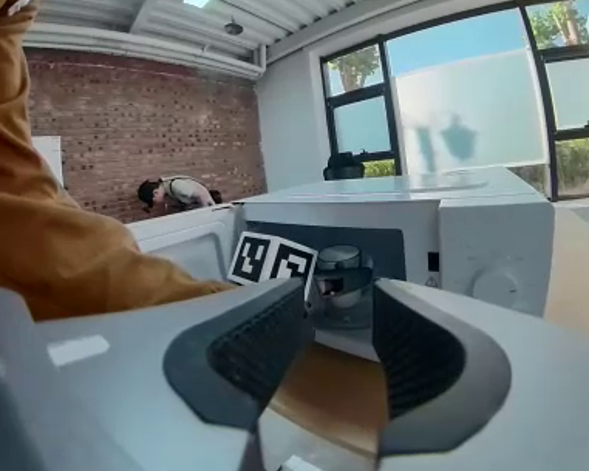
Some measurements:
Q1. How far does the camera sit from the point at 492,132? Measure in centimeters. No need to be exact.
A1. 171 cm

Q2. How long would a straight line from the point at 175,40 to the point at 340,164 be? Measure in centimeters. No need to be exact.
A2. 271 cm

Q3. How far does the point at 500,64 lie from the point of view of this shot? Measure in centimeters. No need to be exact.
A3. 136 cm

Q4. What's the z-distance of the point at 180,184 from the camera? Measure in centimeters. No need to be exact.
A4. 240 cm

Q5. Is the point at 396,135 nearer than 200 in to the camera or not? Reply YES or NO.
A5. YES

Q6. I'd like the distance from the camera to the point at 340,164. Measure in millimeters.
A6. 2567 mm

